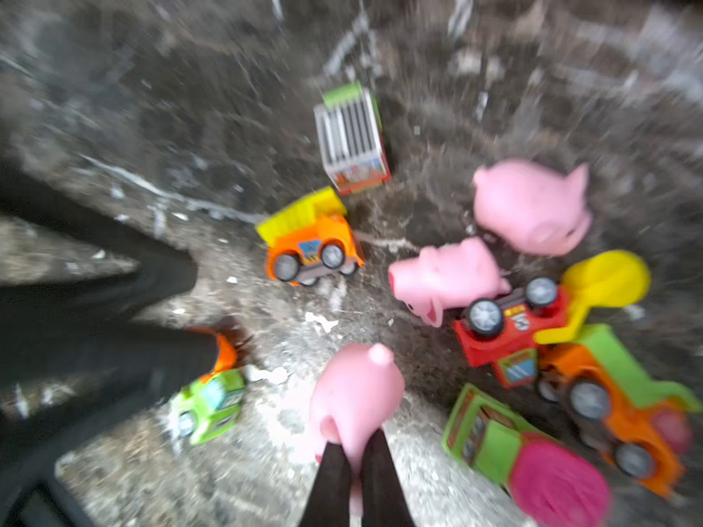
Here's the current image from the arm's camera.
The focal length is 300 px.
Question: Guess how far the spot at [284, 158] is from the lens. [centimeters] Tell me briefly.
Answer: Around 18.1 centimeters.

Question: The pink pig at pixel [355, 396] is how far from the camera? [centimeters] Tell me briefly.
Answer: Maybe 8.3 centimeters.

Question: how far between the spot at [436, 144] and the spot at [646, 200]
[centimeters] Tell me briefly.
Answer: ~9.5 centimeters

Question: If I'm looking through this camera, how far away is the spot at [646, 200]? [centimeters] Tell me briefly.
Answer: Maybe 13.2 centimeters.

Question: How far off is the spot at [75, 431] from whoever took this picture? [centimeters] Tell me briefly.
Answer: 6.5 centimeters from the camera.

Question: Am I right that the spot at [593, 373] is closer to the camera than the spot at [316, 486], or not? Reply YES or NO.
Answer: NO.

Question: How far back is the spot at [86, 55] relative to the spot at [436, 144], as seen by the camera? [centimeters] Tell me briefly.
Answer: The spot at [86, 55] sits 8.0 centimeters further back.

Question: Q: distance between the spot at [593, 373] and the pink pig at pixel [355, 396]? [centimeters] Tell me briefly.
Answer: Straight line: 9.0 centimeters.

